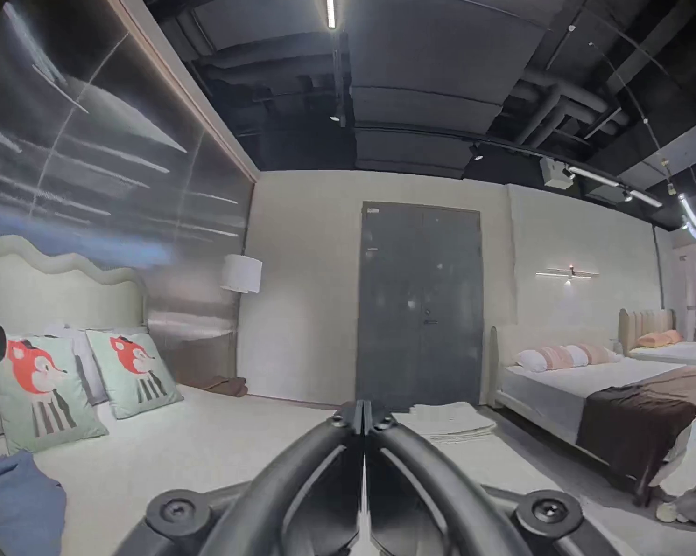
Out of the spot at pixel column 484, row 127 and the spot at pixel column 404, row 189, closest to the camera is the spot at pixel column 484, row 127.
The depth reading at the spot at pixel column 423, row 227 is 2.9 metres.
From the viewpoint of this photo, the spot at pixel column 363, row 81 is 1.7 metres away.
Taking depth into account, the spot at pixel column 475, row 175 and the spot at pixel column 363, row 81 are 2.0 metres apart.
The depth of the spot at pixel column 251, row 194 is 3.2 metres.
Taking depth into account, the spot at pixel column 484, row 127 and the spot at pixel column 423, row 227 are 1.3 metres apart.
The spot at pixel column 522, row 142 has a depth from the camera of 2.8 metres.
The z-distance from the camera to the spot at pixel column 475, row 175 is 3.0 metres.
